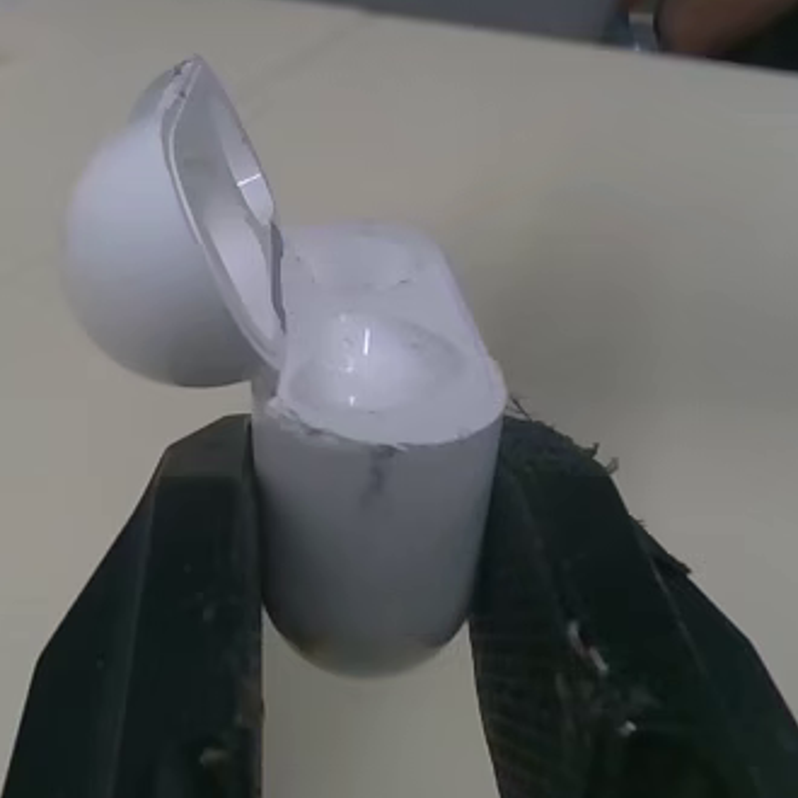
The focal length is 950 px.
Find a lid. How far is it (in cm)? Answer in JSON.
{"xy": [170, 226], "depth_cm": 7.5}
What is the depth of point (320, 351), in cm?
7.8
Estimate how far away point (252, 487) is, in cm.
7.9
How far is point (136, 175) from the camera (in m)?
0.075
